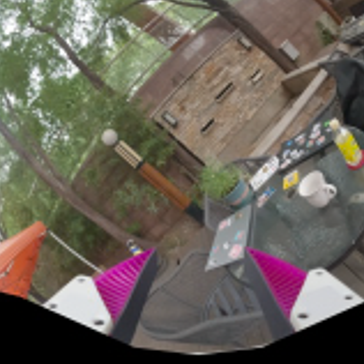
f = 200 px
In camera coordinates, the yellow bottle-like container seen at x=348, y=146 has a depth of 464 mm.
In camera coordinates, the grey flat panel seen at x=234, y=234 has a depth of 871 mm.
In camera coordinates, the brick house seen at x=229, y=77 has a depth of 3499 mm.
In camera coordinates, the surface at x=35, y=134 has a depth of 3072 mm.
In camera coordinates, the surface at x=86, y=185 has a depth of 3505 mm.
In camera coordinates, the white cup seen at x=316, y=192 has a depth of 488 mm.
